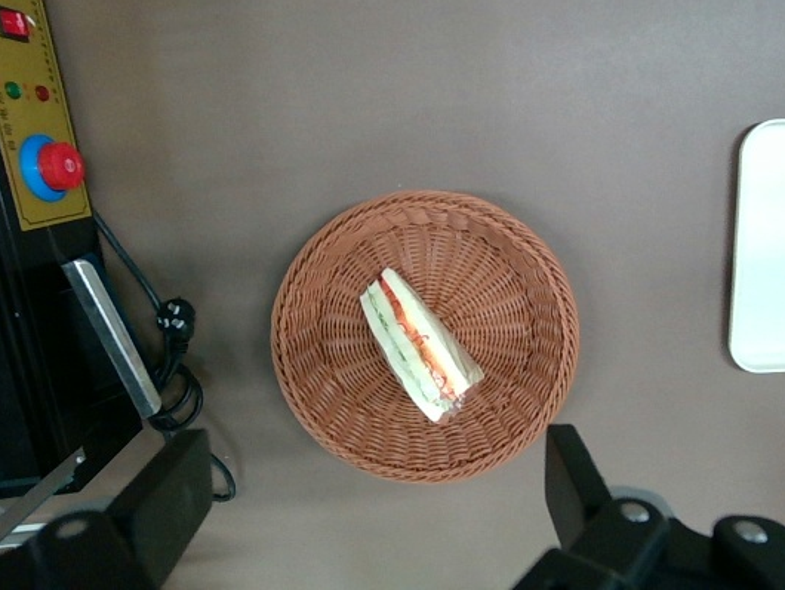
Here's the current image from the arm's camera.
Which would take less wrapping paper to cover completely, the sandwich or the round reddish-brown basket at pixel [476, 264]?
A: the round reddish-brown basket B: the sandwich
B
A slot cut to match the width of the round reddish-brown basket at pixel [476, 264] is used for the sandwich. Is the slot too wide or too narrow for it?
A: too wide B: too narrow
A
